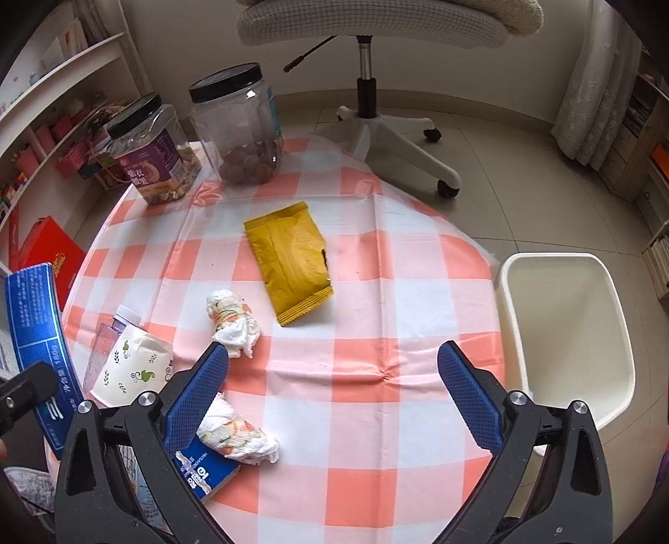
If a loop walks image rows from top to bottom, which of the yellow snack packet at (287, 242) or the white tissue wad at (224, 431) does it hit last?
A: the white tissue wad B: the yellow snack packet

A: the white tissue wad

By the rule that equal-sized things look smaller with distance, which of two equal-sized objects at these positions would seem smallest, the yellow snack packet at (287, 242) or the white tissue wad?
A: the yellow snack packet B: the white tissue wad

A: the yellow snack packet

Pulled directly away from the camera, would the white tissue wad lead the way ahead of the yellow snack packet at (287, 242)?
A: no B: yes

A: no

